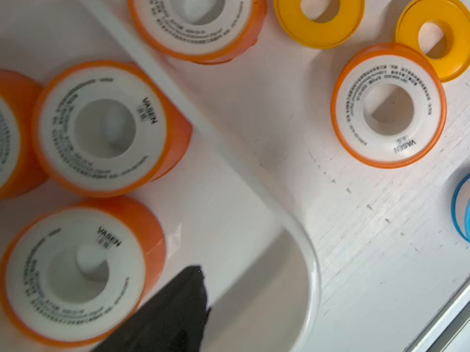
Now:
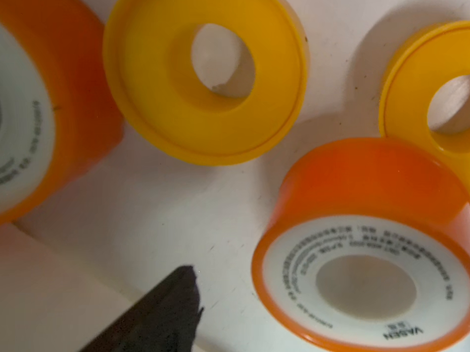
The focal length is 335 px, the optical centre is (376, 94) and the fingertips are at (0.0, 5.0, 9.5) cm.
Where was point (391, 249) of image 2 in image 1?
[403, 79]
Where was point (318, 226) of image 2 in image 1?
[371, 64]
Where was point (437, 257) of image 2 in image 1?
[425, 84]
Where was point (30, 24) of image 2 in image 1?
out of view
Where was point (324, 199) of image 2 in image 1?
[374, 51]
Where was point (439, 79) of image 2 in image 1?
[423, 20]
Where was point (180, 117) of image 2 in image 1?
[300, 24]
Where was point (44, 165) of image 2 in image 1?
[235, 34]
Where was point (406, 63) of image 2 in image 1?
[408, 11]
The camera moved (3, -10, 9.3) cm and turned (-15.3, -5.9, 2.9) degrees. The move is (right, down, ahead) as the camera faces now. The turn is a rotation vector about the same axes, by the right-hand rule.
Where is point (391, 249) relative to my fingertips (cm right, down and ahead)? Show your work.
In image 1: (403, 79)
Lens distortion: small
With the camera's turn undone = (403, 79) rotated by (15.3, 5.9, -2.9) degrees = (437, -17)
Shift in y = -17 - 249 = -266 px
Pixels from centre = -17 - 94 = -111 px
Depth = (focal length · move down - pixels from centre · move ahead) / shift = (335 · (-10) - (-111) · 9.3) / (-266) = (-3350 - (-1032.3)) / (-266) = -2317.7 / (-266) = 8.7 cm
Right of the camera ≈ 0.4 cm
Down from the camera ≈ 3.8 cm
Offset = (right, down, depth) - fingertips = (0.4, 3.8, 8.7) - (0.0, 5.0, 9.5) = (0.4, -1.2, -0.8) cm
Between the fingers? maybe
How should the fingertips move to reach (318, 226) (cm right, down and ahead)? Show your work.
In image 1: (371, 64)
Lens distortion: small
With the camera's turn undone = (371, 64) rotated by (15.3, 5.9, -2.9) degrees = (403, -32)
Shift in y = -32 - 226 = -258 px
Pixels from centre = -32 - 94 = -126 px
Depth = (focal length · move down - pixels from centre · move ahead) / shift = (335 · (-10) - (-126) · 9.3) / (-258) = (-3350 - (-1171.8)) / (-258) = -2178.2 / (-258) = 8.4 cm
Right of the camera ≈ -1.5 cm
Down from the camera ≈ 3.1 cm
Offset = (right, down, depth) - fingertips = (-1.5, 3.1, 8.4) - (0.0, 5.0, 9.5) = (-1.5, -1.9, -1.1) cm
Between the fingers? no
